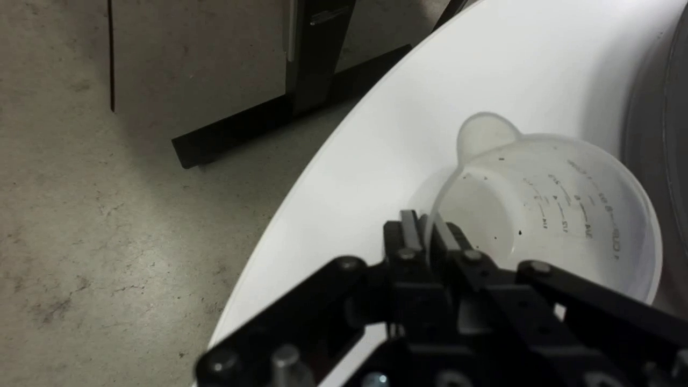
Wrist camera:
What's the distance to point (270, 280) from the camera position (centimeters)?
20.4 cm
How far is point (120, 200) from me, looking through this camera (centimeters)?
91.5 cm
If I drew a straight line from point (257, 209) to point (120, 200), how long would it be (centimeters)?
31.0 cm
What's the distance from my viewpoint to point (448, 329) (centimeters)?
8.9 cm
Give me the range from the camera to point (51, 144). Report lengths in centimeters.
90.8 cm
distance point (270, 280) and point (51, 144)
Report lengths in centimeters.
96.1 cm
